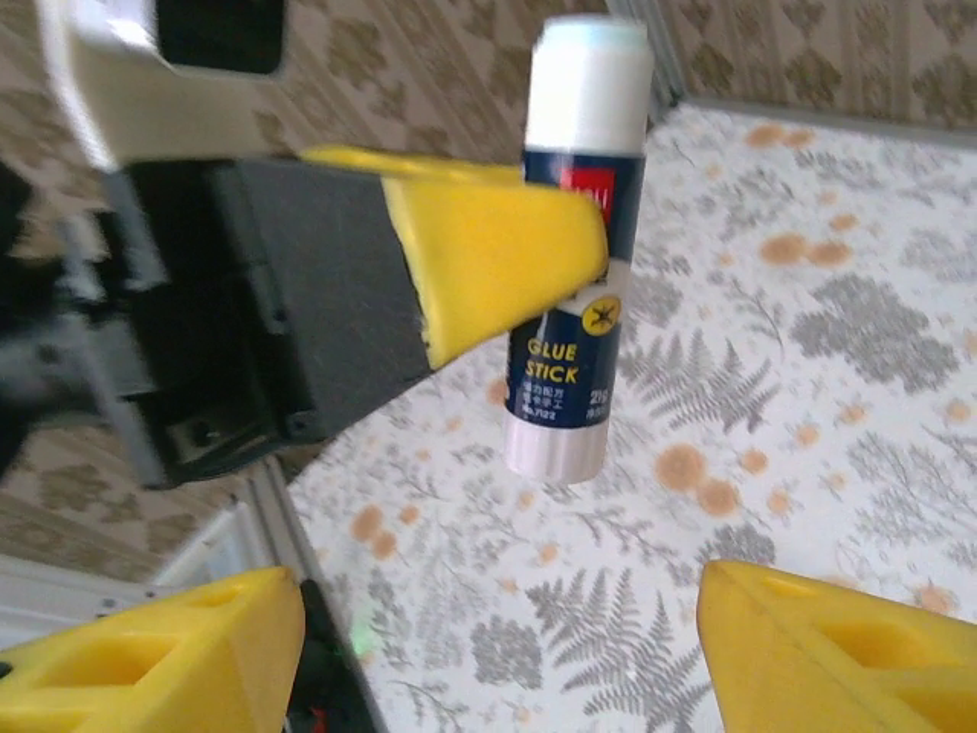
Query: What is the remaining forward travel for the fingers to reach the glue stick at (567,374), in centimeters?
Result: Around 4.3cm.
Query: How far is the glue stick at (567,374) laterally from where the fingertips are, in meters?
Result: Right: 0.015m.
